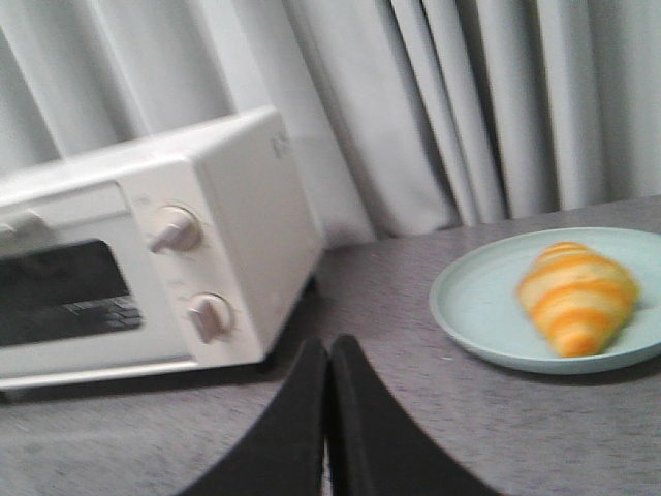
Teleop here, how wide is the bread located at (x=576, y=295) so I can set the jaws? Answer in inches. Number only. 3.1
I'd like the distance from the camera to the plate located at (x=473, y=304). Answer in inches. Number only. 17.8
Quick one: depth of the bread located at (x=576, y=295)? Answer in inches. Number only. 14.0
